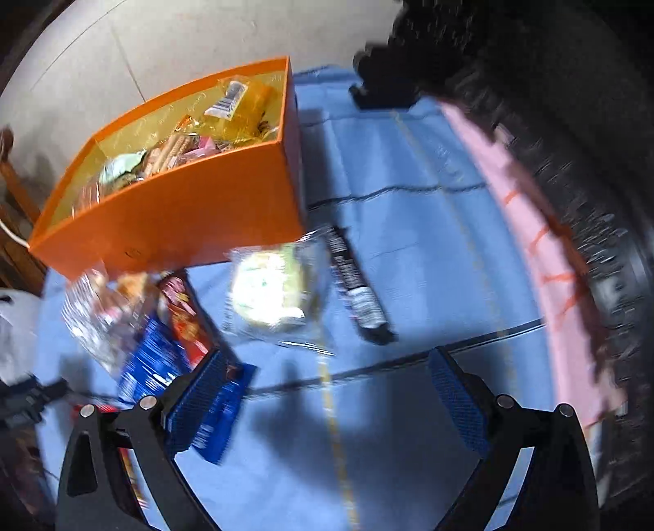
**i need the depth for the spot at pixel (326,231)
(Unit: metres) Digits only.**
0.204

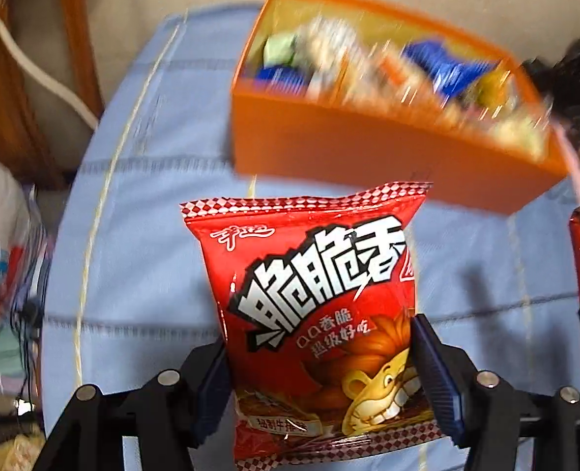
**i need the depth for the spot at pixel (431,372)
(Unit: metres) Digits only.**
0.077

